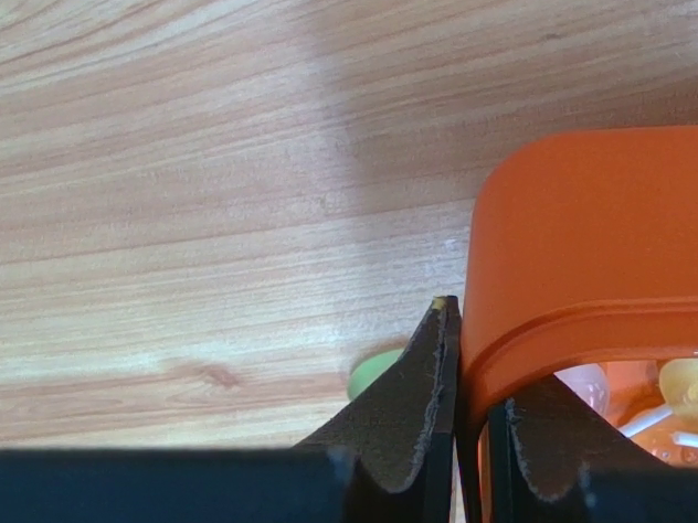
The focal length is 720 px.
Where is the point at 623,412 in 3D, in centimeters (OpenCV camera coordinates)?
(6.9, 3.8, 17.3)

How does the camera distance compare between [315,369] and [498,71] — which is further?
[315,369]

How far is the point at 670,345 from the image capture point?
8.7 cm

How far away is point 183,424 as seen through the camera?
224 mm

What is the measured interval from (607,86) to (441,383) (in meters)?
0.098

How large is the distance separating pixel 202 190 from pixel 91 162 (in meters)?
0.028

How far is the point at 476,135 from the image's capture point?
0.170 meters

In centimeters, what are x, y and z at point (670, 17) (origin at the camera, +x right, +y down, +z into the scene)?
(7.3, -5.6, 15.0)

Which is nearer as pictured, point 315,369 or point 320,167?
point 320,167

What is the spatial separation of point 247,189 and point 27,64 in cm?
5.8

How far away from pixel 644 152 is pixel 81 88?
5.25 inches

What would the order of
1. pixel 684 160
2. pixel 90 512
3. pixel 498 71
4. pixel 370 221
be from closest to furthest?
pixel 90 512, pixel 684 160, pixel 498 71, pixel 370 221

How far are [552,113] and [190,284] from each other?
10.5 cm

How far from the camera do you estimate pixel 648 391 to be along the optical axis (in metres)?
0.168

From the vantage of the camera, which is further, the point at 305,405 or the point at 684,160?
the point at 305,405

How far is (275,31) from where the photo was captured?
0.552 feet

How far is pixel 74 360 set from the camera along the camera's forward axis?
0.220 metres

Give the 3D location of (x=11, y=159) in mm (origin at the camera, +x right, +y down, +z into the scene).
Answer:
(-82, -26, 194)

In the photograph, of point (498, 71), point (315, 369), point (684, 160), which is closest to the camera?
point (684, 160)

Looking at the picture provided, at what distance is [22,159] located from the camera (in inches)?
7.62

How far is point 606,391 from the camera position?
0.170 m

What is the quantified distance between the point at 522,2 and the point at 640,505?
0.145 m

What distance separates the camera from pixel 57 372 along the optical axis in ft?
0.730
